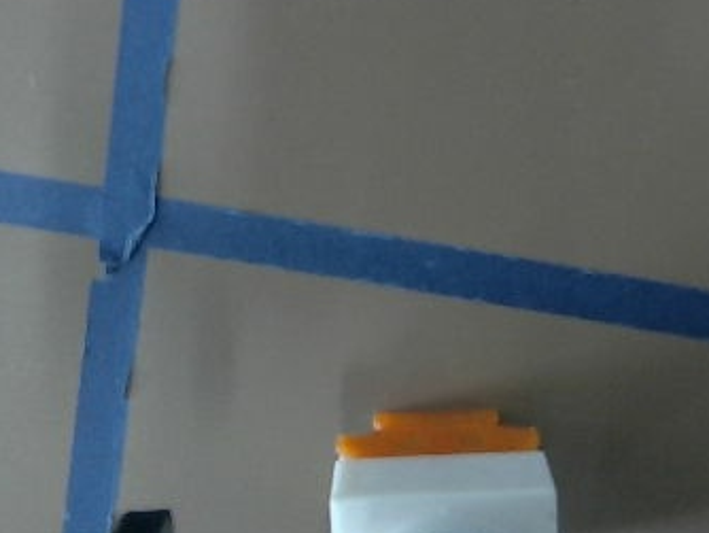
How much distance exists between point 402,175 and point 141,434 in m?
0.07

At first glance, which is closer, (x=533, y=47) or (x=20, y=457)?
(x=533, y=47)

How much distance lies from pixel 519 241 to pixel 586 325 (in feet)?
0.07

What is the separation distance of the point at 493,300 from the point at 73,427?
87mm

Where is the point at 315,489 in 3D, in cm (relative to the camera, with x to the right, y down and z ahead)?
(-0.8, 4.4, 20.1)

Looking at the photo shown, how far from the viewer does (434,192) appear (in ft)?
0.60

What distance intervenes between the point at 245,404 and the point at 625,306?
0.08 metres

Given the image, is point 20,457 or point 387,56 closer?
point 387,56

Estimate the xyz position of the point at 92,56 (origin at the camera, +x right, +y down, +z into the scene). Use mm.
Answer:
(-49, -39, 182)

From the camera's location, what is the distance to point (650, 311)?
0.612 ft

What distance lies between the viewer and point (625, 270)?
18.5cm

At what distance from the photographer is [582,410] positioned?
193 mm

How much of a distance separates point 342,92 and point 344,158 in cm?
1.2

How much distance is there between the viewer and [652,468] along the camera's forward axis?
19.5 cm

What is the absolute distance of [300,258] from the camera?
0.19 m

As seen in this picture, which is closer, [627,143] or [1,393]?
[627,143]

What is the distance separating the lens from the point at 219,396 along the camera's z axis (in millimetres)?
197

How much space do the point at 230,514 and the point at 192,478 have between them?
0.035 feet

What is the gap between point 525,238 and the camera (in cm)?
18.5

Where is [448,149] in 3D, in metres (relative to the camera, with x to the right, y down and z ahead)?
(0.018, -0.022, 0.182)

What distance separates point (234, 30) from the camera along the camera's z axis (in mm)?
179
